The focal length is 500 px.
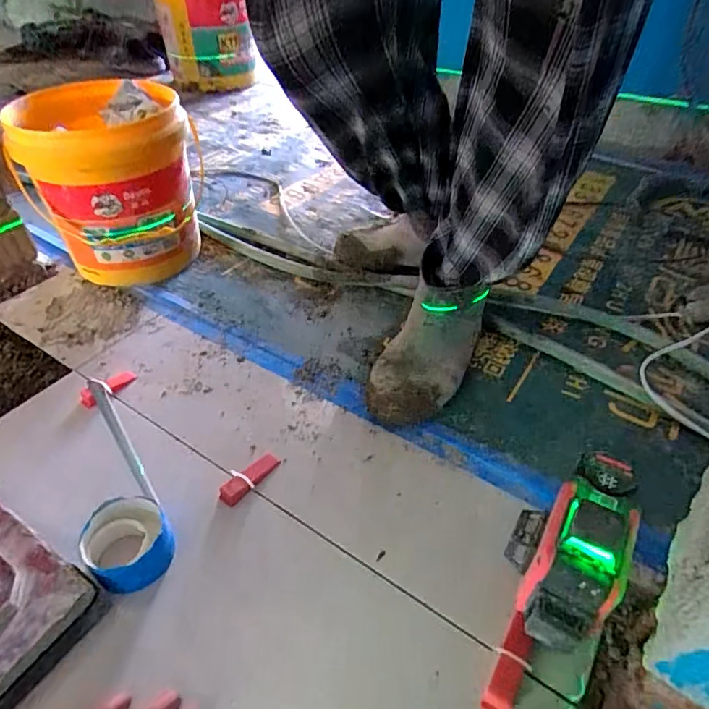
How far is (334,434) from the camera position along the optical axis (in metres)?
0.590

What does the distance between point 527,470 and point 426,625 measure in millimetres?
203

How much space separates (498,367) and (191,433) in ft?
1.319

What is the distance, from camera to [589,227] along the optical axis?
3.215 feet

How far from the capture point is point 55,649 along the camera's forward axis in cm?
40.8

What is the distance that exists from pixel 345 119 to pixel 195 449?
0.391m

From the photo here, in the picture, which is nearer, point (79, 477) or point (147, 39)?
point (79, 477)

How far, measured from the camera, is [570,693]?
0.404 meters

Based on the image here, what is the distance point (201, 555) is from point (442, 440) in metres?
0.286

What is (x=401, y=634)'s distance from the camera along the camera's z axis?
0.435 meters

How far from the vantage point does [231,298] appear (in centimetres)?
77.8

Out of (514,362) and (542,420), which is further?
(514,362)

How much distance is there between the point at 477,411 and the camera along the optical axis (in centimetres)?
61.5

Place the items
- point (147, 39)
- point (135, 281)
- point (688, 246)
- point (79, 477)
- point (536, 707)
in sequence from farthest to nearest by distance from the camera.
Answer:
point (147, 39) → point (688, 246) → point (135, 281) → point (79, 477) → point (536, 707)

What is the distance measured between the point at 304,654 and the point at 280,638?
0.084 ft

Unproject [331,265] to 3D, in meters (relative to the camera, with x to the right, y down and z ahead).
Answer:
(-0.037, -0.146, 0.821)

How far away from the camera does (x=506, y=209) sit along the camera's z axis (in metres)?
0.493

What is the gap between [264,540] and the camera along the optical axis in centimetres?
50.0

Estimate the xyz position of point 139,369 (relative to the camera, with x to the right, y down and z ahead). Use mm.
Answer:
(-285, 20, 663)

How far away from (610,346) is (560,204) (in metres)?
0.327

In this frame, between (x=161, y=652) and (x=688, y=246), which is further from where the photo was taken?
(x=688, y=246)

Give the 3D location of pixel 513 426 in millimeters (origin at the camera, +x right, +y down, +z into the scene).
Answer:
(187, 85, 598)

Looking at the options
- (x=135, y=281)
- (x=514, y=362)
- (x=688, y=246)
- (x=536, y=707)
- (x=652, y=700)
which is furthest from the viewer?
(x=688, y=246)
